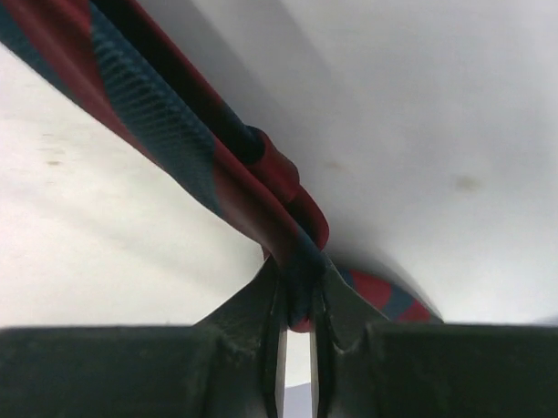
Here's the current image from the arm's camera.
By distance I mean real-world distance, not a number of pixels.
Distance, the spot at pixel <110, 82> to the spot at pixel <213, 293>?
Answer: 5.7 in.
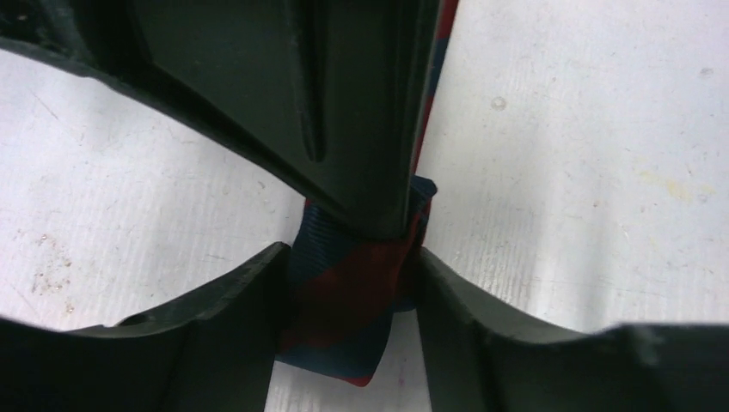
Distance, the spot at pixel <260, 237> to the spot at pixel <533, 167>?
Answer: 4.7 in.
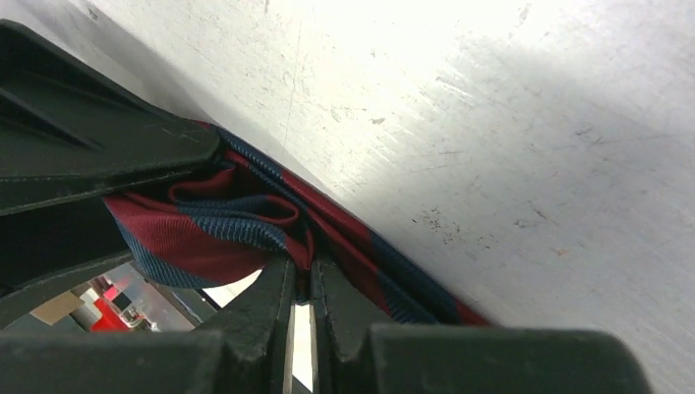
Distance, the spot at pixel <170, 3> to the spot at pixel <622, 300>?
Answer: 5.1 in.
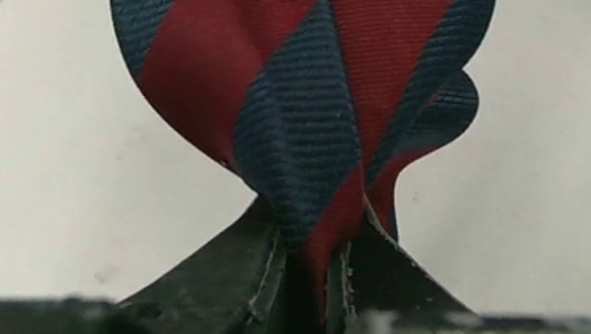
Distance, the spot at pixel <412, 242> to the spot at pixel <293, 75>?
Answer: 19.1 in.
